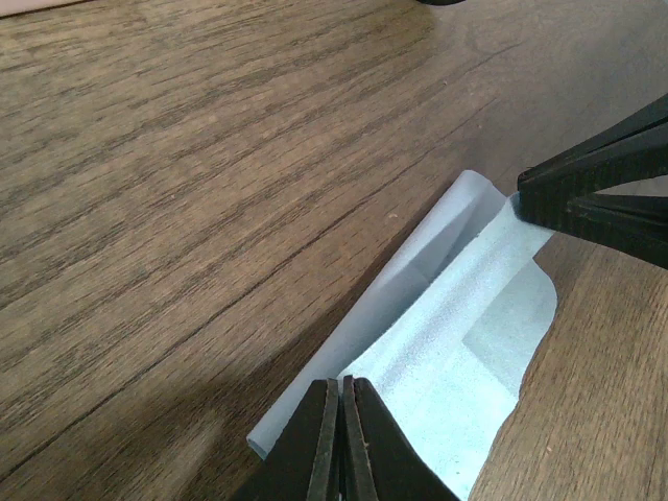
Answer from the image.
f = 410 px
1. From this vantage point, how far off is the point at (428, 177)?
17.1 centimeters.
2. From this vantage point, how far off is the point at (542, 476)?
14.1 centimeters.
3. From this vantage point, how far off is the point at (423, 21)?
21.4 centimeters.
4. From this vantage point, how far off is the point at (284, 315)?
12.2 centimeters.
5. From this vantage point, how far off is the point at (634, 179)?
12.5 centimeters.
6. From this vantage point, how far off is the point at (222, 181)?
12.9 centimeters.
